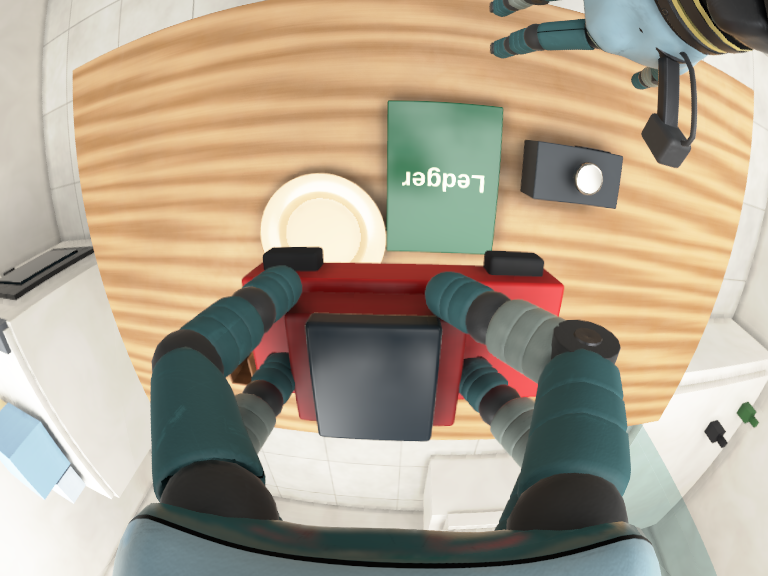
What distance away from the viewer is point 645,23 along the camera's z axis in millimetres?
95

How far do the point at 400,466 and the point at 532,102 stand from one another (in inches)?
81.61

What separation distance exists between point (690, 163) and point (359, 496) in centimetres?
255.3

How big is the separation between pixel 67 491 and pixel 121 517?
142.1cm

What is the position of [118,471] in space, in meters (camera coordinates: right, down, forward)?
(-1.196, 0.827, 1.071)

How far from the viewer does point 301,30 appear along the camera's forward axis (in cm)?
39.4

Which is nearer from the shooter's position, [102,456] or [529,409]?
[529,409]

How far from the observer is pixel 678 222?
0.466 metres

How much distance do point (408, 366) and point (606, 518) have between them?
8.4 cm

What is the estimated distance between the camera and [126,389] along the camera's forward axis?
4.006 ft

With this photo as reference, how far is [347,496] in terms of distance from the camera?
2172mm

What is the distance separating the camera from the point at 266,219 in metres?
0.507

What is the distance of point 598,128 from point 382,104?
1.097 ft

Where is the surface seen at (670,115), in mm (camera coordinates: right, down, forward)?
(148, -89, 119)

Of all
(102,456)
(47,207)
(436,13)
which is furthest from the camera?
(47,207)

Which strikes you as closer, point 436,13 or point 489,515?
point 436,13

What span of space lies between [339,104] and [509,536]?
51.0 cm

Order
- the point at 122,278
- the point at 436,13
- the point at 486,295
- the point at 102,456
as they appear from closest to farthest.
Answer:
the point at 486,295
the point at 436,13
the point at 122,278
the point at 102,456

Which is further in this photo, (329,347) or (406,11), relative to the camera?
(406,11)

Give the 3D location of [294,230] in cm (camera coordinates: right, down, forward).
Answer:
(-14.1, -9.0, 52.5)

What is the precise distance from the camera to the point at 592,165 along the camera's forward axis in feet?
1.216

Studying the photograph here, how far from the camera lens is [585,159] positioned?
0.393m

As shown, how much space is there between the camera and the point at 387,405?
0.119 meters
